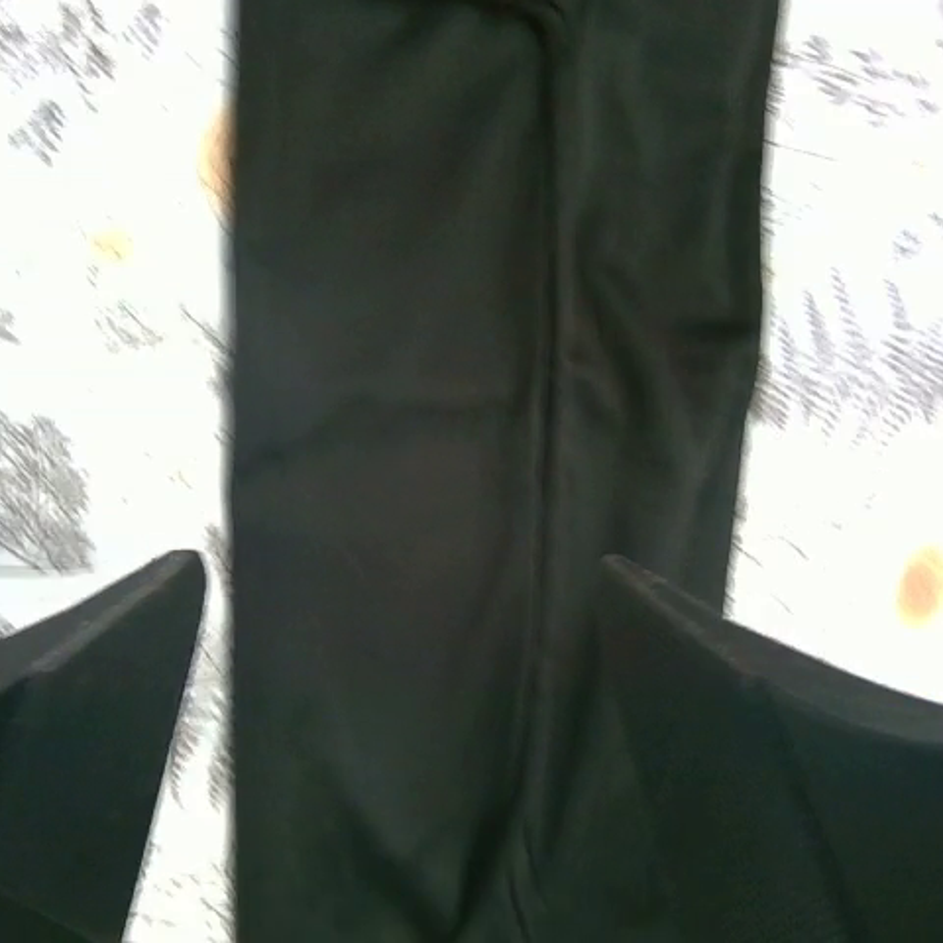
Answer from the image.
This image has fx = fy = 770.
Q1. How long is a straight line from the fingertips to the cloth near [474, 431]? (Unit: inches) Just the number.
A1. 4.9

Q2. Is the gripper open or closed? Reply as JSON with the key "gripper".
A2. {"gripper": "open"}

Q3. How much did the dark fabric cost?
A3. Can't tell from the photo.

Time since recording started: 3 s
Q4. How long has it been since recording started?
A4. It has been 3 seconds since recording started.

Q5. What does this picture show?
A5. A long piece of dark fabric with a seam-like line running down it lies on a white surface with grey sketch-like patterns and a few orange spots, with two dark gripper fingers at the lower edges.

